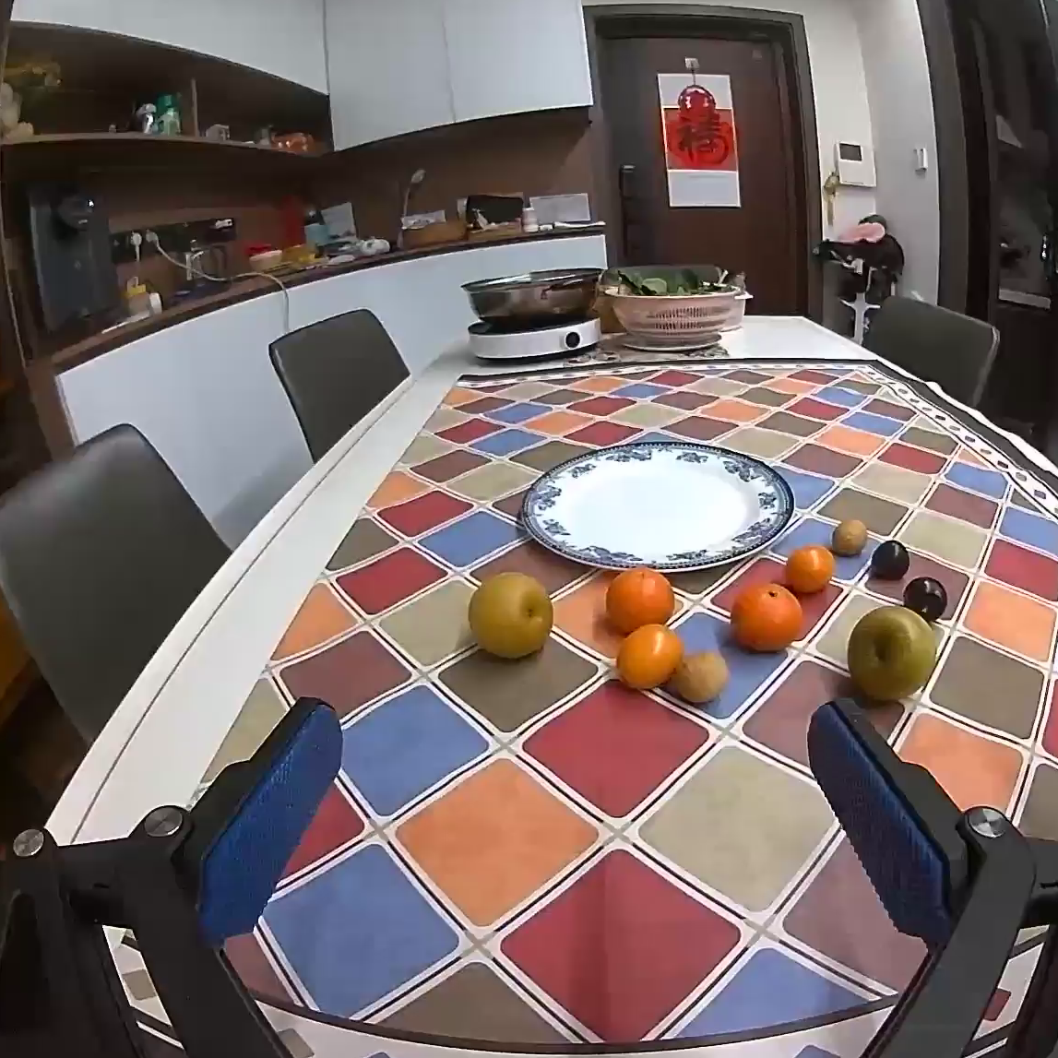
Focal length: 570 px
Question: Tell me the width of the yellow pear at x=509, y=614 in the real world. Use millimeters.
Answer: 48 mm

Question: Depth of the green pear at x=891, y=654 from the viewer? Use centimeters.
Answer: 24.2 cm

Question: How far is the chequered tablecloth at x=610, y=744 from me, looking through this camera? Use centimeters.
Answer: 26.3 cm

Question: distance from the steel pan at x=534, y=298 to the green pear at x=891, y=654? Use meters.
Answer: 0.838 m

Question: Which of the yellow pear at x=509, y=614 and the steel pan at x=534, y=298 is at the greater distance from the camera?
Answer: the steel pan

